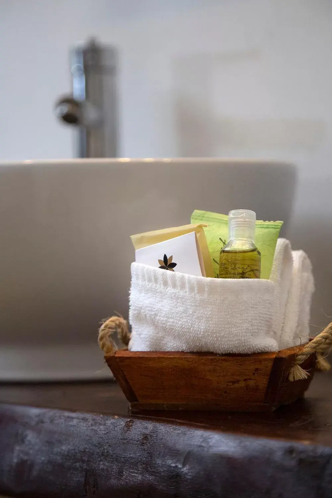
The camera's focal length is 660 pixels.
The braided rope at x=111, y=331 sits 52.7 cm from the camera.
The distance from the camera to the white towel at x=199, y=312 is 47.7 cm.
From the image, the width of the clear plastic bottle is estimated at 2.7 cm.
The green sachet has a width of 7.2 cm.
